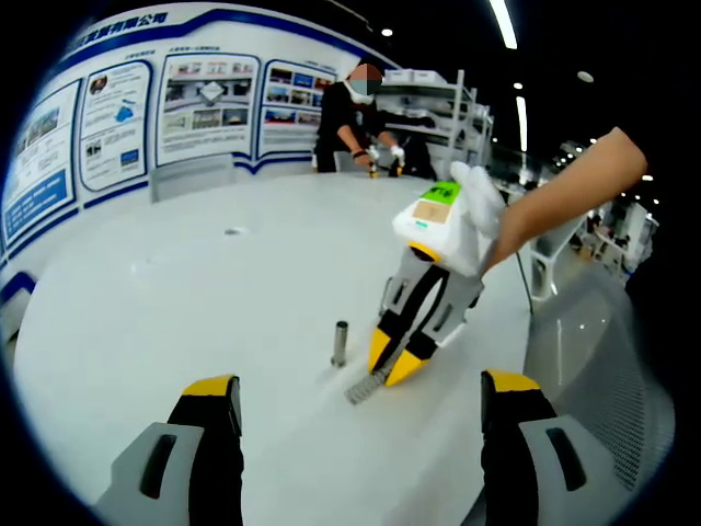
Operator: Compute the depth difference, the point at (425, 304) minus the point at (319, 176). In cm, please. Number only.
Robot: -87
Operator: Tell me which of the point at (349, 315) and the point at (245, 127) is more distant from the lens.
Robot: point at (245, 127)
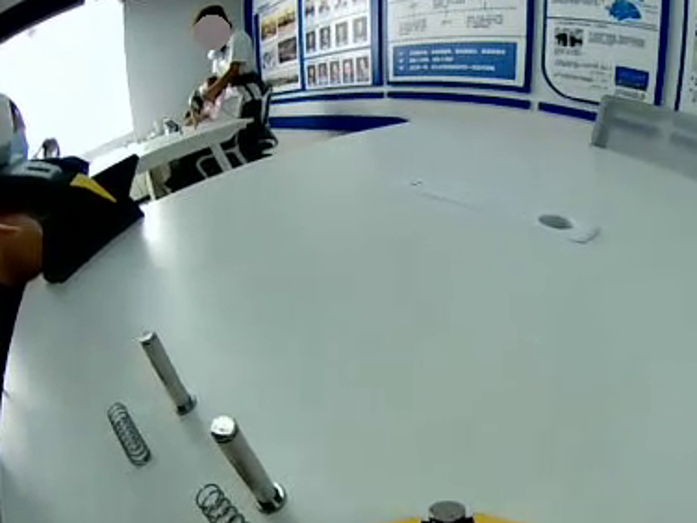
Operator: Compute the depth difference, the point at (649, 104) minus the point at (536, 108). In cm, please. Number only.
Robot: -126
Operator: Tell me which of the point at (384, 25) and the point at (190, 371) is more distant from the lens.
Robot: point at (384, 25)
